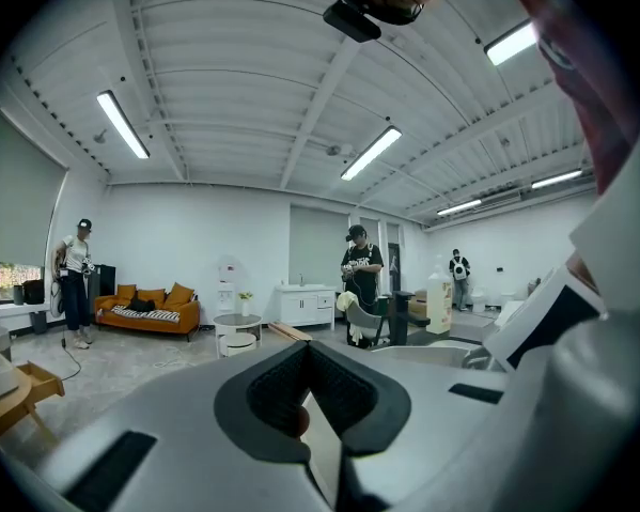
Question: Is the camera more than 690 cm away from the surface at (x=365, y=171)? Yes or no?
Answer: no

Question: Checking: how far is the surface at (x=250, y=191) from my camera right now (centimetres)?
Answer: 288.0

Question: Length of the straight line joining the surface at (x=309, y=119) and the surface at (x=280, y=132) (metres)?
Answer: 0.471

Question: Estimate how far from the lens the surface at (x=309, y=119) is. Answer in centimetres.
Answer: 149.7

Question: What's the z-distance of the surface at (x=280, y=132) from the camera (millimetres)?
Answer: 1753

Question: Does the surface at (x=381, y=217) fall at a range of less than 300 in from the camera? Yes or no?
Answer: yes

